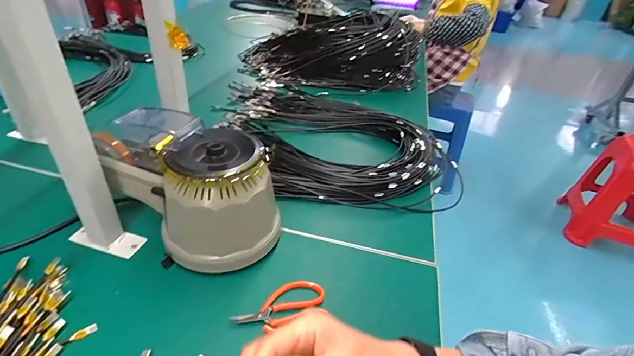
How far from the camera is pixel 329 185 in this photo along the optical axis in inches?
23.17

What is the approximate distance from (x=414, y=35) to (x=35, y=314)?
1.058 m

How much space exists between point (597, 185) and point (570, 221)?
354 mm

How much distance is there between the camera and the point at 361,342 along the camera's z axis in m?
0.256

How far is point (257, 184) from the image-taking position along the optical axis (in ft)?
1.396

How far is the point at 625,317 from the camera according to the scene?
1560 millimetres

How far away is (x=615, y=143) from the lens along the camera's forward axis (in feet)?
5.663

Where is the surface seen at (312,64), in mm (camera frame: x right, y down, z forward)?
(-14, -354, 1052)

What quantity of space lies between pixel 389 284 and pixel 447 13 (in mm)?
1393

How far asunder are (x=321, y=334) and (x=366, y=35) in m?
0.966

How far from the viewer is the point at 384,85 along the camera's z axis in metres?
1.069

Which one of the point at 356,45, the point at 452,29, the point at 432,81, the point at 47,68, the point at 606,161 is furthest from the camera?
the point at 606,161

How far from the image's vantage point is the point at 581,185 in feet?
6.374

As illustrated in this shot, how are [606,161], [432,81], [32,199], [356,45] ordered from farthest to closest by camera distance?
1. [606,161]
2. [432,81]
3. [356,45]
4. [32,199]

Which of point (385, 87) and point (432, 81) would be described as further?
point (432, 81)

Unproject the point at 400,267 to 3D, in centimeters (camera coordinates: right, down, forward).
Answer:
(12.0, 12.9, 48.7)

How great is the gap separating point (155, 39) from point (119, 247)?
11.68 inches

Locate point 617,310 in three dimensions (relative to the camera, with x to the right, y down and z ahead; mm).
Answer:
(1401, 618, 1571)

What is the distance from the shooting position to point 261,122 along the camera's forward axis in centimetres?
80.5

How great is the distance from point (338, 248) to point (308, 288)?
0.090 metres

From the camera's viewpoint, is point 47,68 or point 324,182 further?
point 324,182

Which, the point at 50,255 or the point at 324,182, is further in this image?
the point at 324,182

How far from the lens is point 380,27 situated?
1089mm
